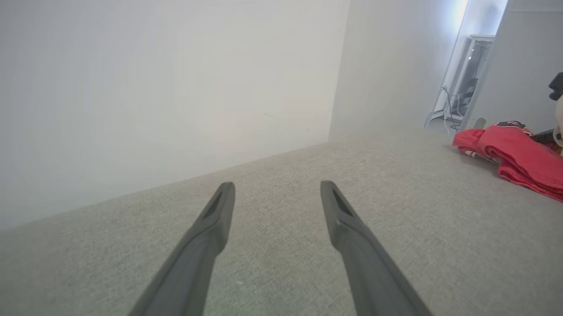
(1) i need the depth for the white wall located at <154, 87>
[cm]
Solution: 38.0 centimetres
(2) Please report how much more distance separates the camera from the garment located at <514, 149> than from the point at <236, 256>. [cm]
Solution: 14.0 centimetres
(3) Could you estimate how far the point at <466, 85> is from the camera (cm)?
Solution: 148.8 centimetres
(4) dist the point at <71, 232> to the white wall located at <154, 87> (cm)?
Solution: 27.0 centimetres
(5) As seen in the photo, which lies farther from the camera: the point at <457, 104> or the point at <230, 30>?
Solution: the point at <457, 104>
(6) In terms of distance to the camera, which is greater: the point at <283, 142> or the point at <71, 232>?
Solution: the point at <283, 142>
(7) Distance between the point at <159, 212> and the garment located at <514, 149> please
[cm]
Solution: 48.2 centimetres
